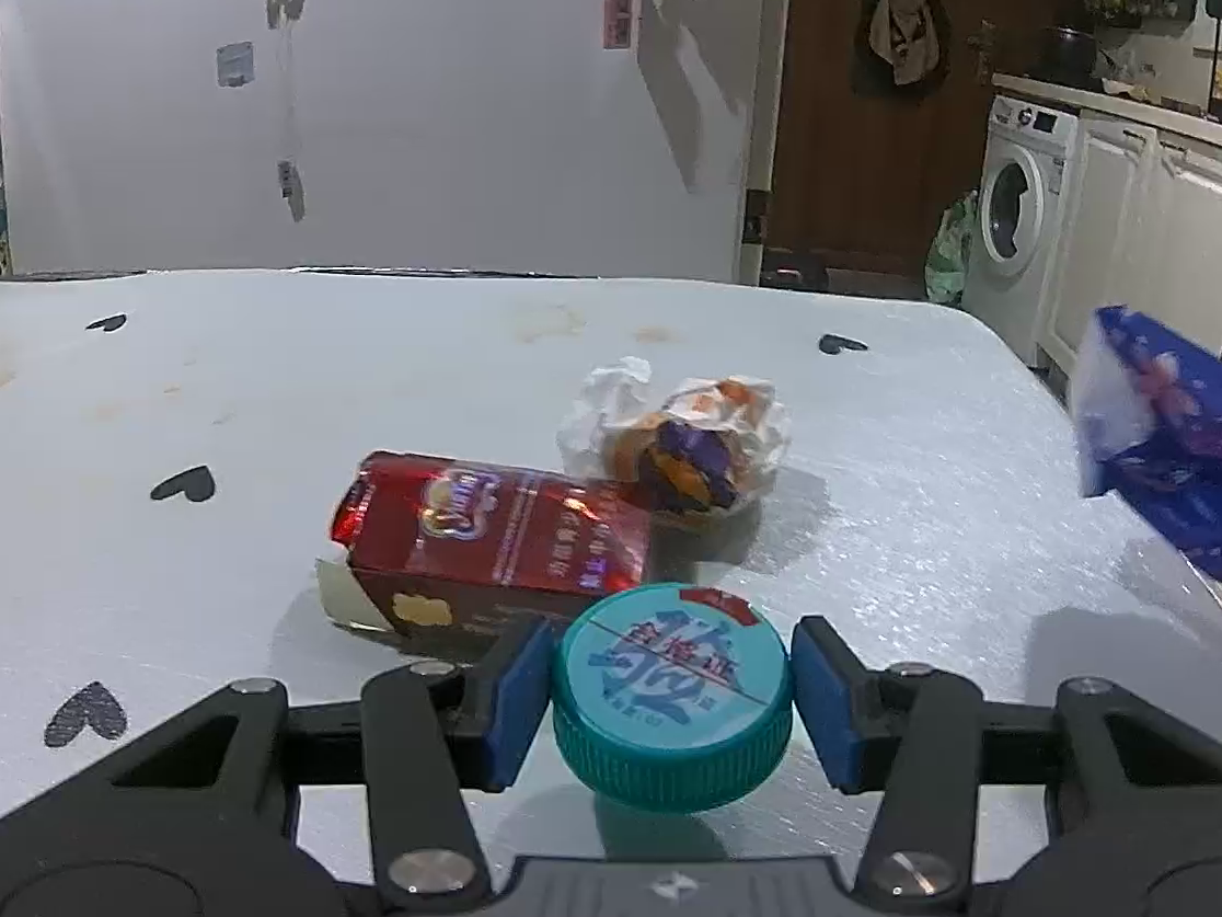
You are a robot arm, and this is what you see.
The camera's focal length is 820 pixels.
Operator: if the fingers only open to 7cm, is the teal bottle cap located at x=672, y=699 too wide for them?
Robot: no
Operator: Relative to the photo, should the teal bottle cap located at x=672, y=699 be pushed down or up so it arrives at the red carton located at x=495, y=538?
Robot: up
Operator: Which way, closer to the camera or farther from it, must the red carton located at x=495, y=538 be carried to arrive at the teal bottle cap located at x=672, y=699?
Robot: closer
